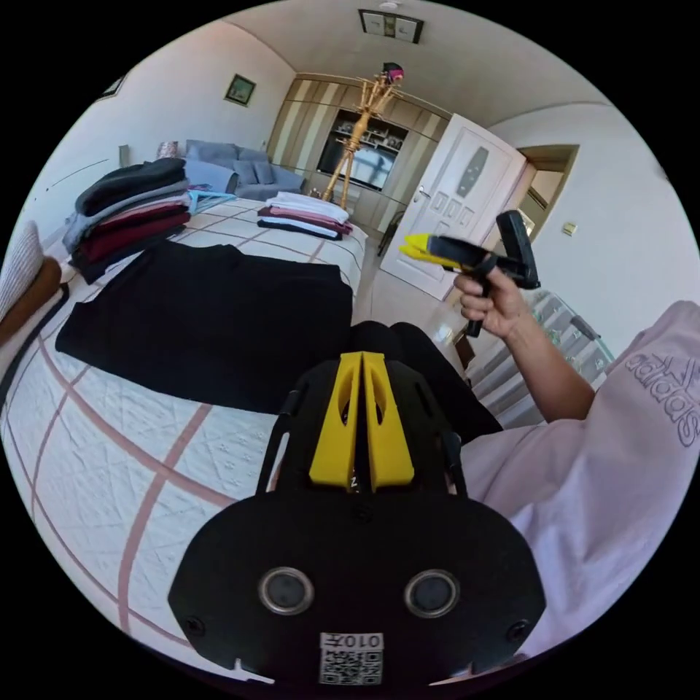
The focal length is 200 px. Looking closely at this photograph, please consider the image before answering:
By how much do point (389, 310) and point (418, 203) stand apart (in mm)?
1256

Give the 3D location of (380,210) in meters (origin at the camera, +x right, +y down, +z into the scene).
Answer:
(0.488, -2.604, 3.069)

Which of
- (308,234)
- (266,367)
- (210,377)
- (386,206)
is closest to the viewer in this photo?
(210,377)

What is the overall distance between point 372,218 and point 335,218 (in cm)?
328.2

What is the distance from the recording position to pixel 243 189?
1510mm

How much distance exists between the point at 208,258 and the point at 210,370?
29.7cm

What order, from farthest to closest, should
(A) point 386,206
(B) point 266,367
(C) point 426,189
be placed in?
(A) point 386,206, (C) point 426,189, (B) point 266,367

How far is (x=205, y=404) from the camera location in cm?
18.4

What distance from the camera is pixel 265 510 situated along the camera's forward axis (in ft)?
0.15

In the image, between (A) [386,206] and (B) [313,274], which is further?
(A) [386,206]

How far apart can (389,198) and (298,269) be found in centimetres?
363.9

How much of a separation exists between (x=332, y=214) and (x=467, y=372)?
128.1cm

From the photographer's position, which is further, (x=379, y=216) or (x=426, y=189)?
(x=379, y=216)

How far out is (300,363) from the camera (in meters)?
0.27

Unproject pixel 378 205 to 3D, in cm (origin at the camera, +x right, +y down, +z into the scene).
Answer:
(44.7, -267.1, 302.5)

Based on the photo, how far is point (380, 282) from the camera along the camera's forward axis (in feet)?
7.10

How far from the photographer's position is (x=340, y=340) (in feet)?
1.09

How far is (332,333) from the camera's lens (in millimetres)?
333

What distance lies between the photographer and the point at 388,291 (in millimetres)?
2087

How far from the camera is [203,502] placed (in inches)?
4.88

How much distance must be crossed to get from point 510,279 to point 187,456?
0.43 meters

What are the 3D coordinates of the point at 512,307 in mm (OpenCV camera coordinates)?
(227, -71, 234)

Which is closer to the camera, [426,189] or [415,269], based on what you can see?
[426,189]
